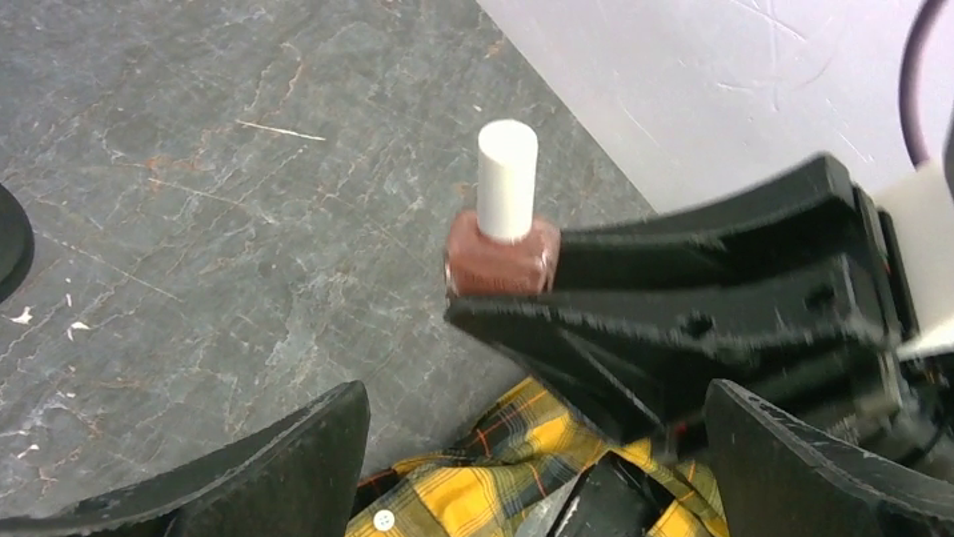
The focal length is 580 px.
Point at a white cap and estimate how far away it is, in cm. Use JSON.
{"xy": [505, 140], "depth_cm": 14.7}
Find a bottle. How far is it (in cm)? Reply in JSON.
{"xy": [501, 245], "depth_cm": 17.0}
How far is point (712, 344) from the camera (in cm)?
15.6
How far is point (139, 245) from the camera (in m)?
0.374
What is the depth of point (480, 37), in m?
0.699
